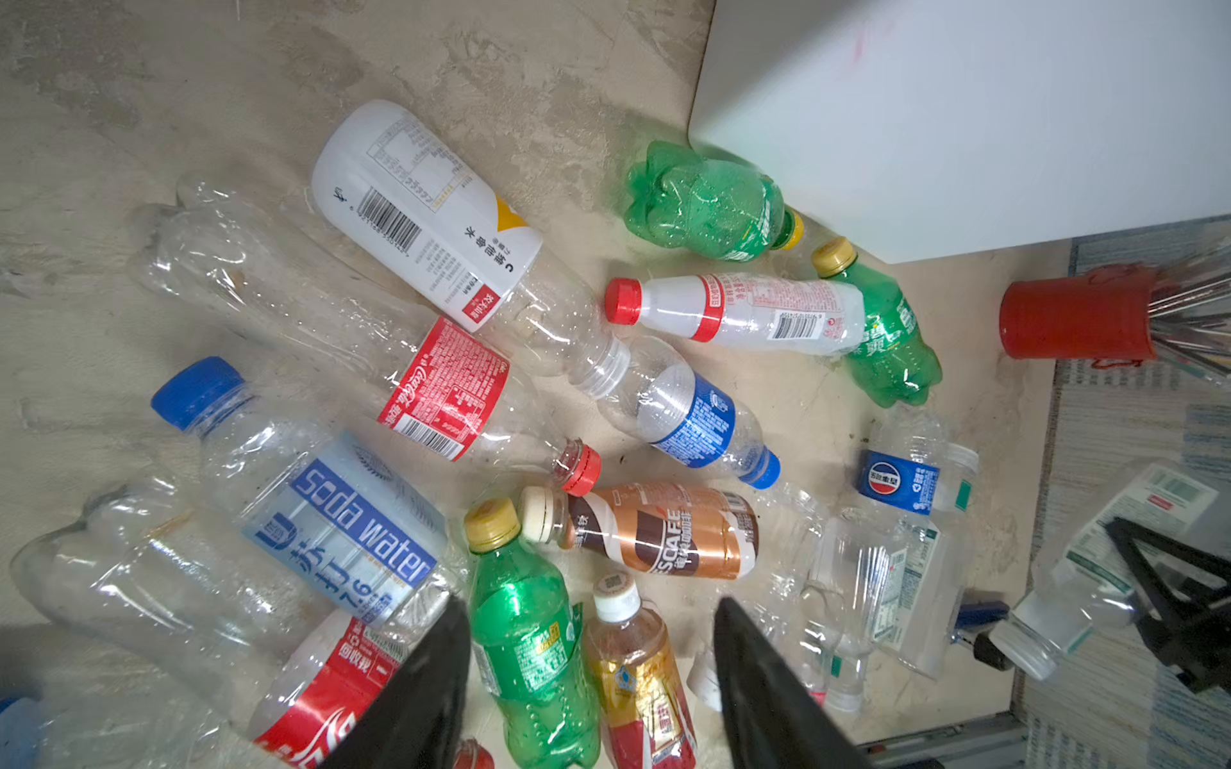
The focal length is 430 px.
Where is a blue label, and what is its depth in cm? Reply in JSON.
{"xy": [699, 441], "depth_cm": 28.3}
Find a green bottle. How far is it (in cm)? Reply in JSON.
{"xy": [895, 364], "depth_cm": 36.6}
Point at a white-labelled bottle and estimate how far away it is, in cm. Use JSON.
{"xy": [745, 311], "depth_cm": 30.0}
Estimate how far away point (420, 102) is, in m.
0.262
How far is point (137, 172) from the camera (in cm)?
21.3
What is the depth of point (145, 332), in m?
0.216
